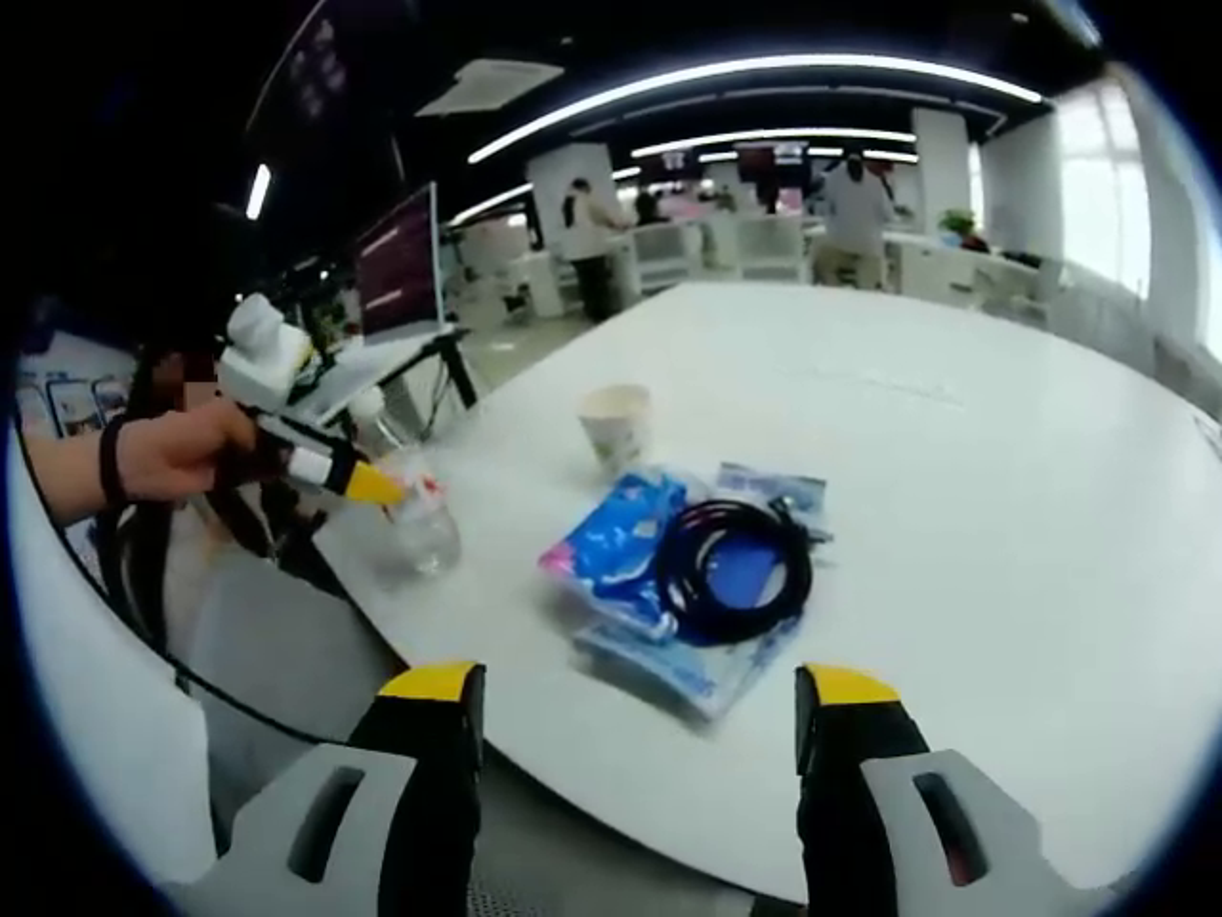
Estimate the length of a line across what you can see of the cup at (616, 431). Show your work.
Real span: about 5.8 cm
Opposite edges: (585, 431), (648, 431)
Span in the image = 648 - 585 = 63 px
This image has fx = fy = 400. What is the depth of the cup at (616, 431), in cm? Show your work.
Depth = focal length * real span / span in the image = 400 * 5.8 / 63 = 36.8 cm
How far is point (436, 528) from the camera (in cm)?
31.7
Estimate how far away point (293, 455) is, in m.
0.21
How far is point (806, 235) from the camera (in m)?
2.32
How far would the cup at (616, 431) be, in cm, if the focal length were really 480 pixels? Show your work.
Depth = focal length * real span / span in the image = 480 * 5.8 / 63 = 44.2 cm
